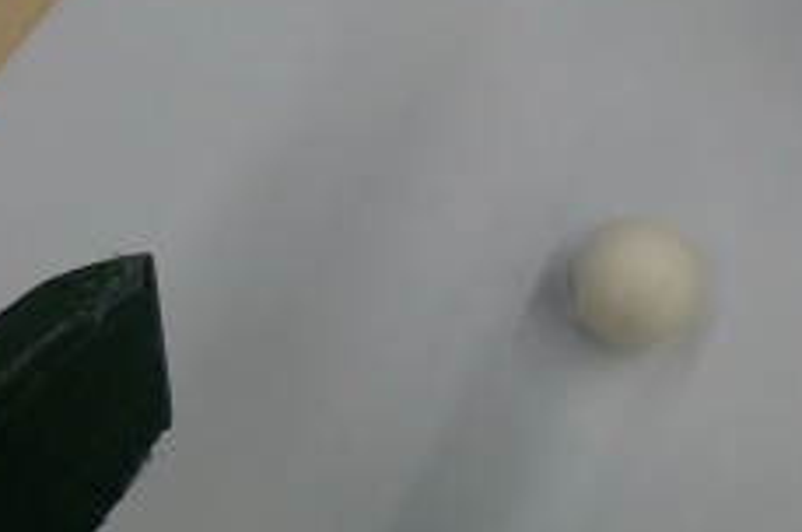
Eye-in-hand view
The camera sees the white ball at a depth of 8.9 inches.
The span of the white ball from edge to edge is 1.5 inches.
